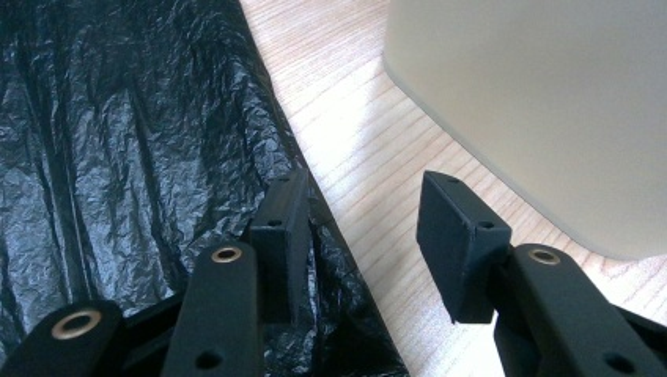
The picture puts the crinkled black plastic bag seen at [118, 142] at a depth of 13.3 centimeters.
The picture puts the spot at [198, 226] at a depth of 12.1 centimeters.
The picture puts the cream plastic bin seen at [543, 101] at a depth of 8.5 centimeters.
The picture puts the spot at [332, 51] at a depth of 16.2 centimeters.
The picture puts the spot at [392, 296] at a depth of 11.6 centimeters.
